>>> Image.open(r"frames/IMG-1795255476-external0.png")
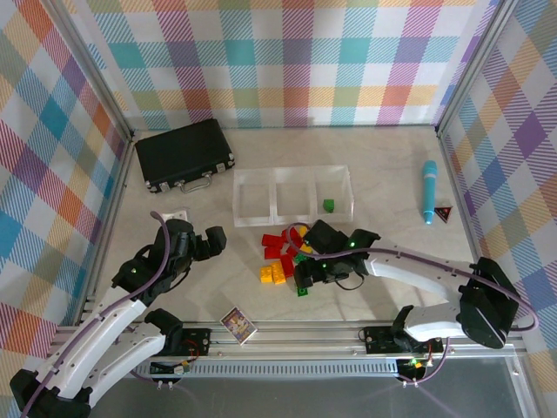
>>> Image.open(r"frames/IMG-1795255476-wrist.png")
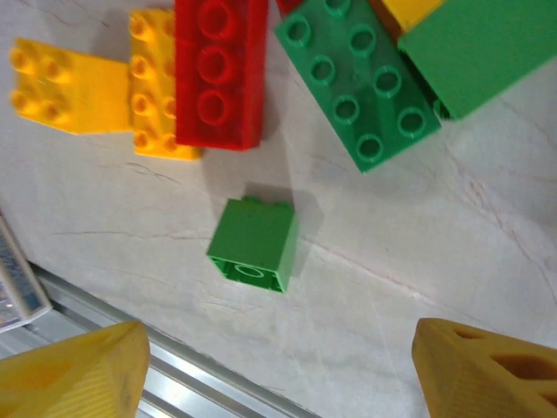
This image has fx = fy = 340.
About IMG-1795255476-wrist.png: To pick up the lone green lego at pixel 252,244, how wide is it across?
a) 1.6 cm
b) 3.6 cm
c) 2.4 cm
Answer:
b) 3.6 cm
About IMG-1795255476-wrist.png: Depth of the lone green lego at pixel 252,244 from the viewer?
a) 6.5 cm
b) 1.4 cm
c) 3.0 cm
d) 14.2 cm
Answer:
d) 14.2 cm
